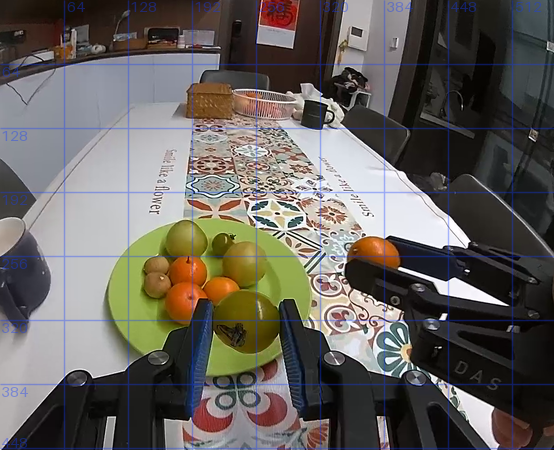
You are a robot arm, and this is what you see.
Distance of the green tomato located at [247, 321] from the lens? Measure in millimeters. ~109 millimetres.
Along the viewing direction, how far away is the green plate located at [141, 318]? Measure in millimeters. ~231 millimetres.
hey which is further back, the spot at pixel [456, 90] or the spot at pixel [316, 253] The spot at pixel [456, 90].
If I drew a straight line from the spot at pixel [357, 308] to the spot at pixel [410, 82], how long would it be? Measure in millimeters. ~1982 millimetres.
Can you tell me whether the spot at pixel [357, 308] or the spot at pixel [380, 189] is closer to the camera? The spot at pixel [357, 308].
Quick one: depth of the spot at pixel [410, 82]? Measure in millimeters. ~1658 millimetres.
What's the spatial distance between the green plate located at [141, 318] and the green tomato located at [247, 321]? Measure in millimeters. ~176 millimetres.
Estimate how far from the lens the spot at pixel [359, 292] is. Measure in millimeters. ~334 millimetres.
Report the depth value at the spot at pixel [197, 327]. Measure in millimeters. ~94 millimetres.
